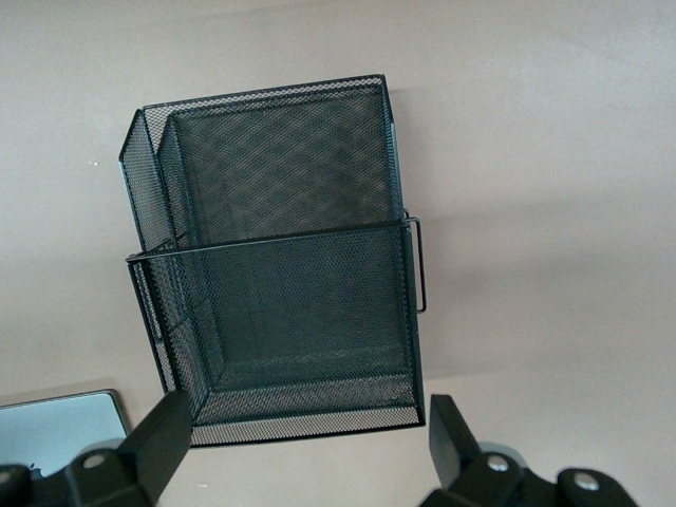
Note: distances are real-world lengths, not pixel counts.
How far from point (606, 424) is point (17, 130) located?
2.788 feet

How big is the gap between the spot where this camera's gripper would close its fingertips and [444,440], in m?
0.057

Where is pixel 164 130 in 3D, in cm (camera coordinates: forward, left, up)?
(44.5, 19.3, 13.7)

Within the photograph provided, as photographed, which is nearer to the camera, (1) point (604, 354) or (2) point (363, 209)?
(2) point (363, 209)

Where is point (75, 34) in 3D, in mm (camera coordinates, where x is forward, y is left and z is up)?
(450, 295, 246)

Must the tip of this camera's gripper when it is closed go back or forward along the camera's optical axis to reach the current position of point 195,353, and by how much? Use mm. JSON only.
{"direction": "forward", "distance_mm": 297}

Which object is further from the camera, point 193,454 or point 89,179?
point 193,454

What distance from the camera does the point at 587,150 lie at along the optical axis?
0.473m

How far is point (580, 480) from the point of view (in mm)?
96

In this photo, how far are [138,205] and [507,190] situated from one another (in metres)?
0.403

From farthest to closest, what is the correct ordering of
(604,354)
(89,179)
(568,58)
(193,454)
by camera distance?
(193,454), (604,354), (89,179), (568,58)

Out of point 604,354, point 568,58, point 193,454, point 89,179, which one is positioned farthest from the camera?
point 193,454

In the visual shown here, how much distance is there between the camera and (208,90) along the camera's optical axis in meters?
0.463

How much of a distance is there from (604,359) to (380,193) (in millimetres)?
376

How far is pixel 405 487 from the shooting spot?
1.960ft

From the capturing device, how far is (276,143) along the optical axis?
1.563ft

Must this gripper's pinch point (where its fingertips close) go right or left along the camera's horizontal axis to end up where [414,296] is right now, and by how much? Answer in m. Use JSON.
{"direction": "right", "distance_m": 0.078}

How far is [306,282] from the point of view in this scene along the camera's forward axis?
515 millimetres

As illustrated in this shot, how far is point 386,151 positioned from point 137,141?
262 mm

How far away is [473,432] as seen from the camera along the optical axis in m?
0.574

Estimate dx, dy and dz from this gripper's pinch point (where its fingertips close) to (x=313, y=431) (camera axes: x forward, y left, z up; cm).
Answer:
(23.4, 1.6, -11.3)

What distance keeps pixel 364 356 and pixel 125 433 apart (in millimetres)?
361

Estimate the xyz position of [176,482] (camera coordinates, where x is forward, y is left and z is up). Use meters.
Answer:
(0.601, 0.243, -0.337)

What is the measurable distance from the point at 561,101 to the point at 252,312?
0.444 metres

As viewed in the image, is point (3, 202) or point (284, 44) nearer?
point (284, 44)

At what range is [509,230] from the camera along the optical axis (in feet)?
1.637

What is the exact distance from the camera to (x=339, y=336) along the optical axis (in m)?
0.533
